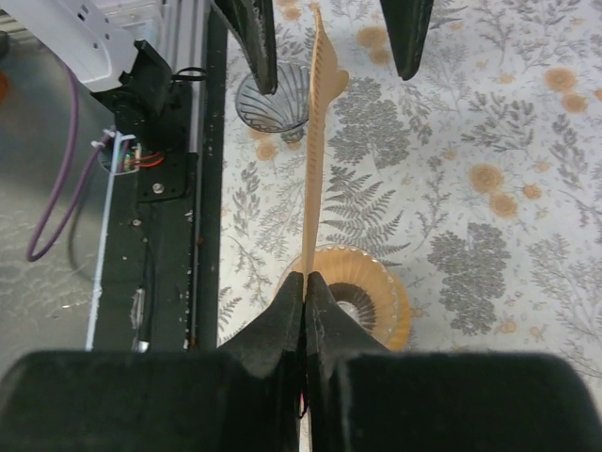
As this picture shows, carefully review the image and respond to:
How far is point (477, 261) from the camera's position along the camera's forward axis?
1.505 feet

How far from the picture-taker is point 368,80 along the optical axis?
0.582 meters

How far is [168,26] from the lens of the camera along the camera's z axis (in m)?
0.690

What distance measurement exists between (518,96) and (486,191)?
15.0 centimetres

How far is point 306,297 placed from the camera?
0.387ft

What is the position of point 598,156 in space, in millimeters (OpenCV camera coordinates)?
(361, -84, 483)

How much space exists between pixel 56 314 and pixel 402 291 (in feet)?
1.419

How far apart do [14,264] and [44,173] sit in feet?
0.463

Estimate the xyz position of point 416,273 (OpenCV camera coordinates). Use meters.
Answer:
(0.133, 0.055, 0.465)

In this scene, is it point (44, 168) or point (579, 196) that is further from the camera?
point (44, 168)

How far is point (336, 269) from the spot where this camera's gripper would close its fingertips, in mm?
235

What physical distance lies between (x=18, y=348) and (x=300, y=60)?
54.6 cm

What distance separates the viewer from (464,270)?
1.501ft

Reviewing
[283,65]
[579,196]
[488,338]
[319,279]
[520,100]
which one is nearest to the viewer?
[319,279]

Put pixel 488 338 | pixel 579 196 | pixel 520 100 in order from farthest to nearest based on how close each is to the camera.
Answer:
pixel 520 100 → pixel 579 196 → pixel 488 338

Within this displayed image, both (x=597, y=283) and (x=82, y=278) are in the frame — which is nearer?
(x=597, y=283)

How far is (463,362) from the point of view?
1.30 inches

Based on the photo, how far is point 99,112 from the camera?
0.638 metres

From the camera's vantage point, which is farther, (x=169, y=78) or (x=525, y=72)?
(x=525, y=72)

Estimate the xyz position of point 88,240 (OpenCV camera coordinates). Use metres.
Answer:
(-0.286, 0.020, 0.552)

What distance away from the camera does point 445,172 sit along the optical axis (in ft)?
1.664

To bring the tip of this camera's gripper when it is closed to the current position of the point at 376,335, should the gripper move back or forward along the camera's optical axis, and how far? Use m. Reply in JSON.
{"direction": "forward", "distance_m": 0.206}

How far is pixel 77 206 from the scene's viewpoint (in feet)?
1.892

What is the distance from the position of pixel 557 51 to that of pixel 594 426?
0.667 metres

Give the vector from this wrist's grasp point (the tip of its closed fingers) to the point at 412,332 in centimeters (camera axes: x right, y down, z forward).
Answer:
(12.0, 9.7, 29.1)

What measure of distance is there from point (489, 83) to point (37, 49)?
0.755 m

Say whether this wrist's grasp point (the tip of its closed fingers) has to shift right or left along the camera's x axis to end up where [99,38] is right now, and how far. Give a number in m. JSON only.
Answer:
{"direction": "left", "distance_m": 0.205}
